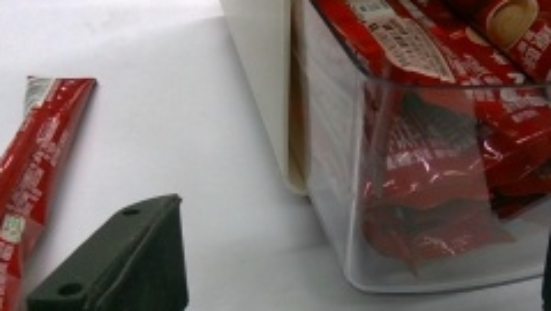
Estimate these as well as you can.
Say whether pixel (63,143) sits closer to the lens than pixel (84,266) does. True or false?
False
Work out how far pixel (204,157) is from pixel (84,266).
11.7 cm
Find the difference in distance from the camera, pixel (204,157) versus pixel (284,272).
by 4.0 cm
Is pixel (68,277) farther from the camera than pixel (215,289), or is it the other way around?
Pixel (215,289) is deeper.
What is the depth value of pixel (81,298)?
The depth is 6.5 cm.
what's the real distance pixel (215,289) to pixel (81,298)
About 8.4 cm apart.
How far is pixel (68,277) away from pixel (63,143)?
Just about 12.5 cm.
